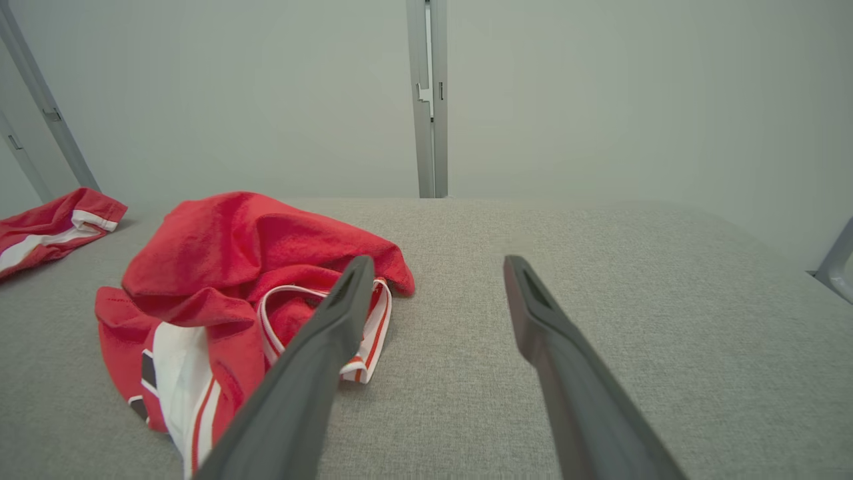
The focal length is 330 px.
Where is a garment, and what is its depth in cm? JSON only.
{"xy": [241, 262], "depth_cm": 22.5}
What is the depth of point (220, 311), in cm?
19.5
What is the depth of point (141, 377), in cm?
21.2
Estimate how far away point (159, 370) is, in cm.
19.8
